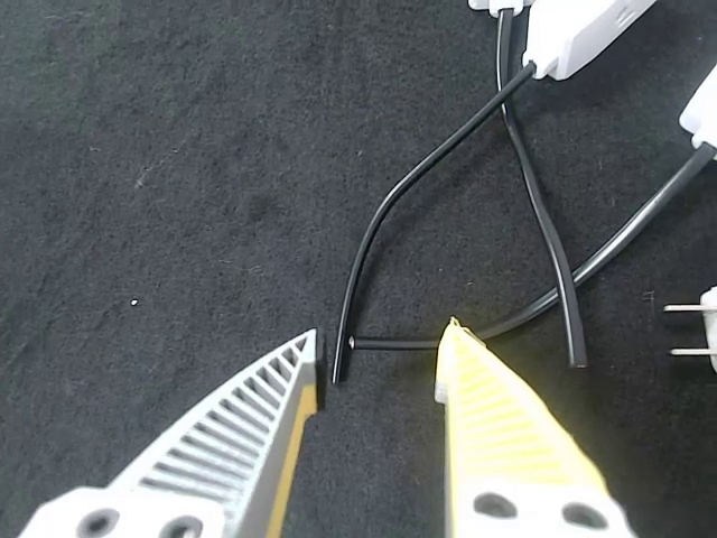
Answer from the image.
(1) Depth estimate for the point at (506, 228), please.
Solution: 17.4 centimetres
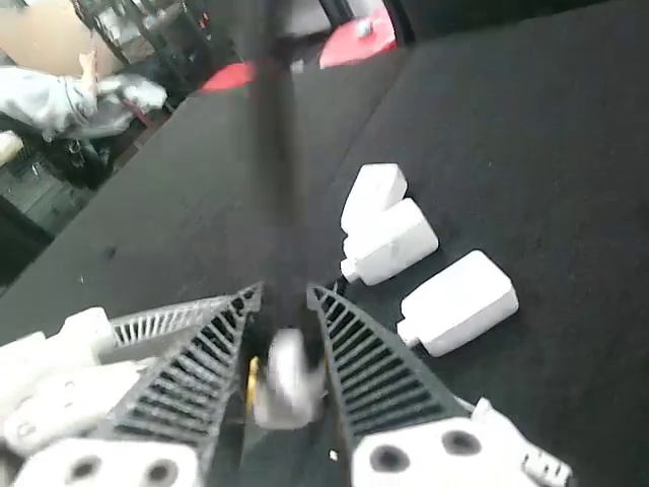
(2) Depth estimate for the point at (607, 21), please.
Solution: 33.0 centimetres
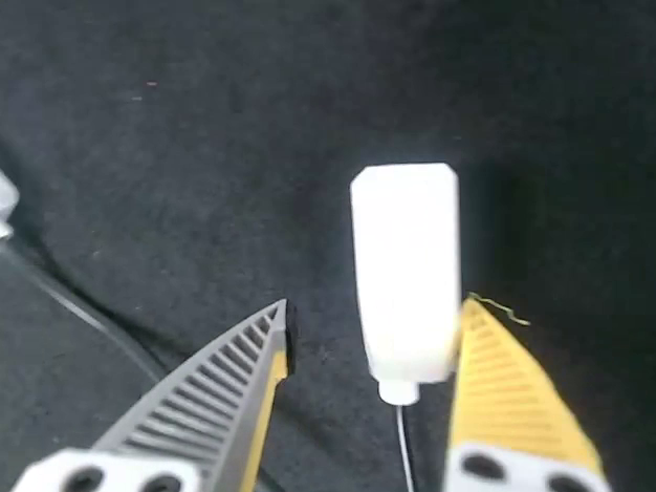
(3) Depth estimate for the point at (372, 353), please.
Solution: 11.1 centimetres
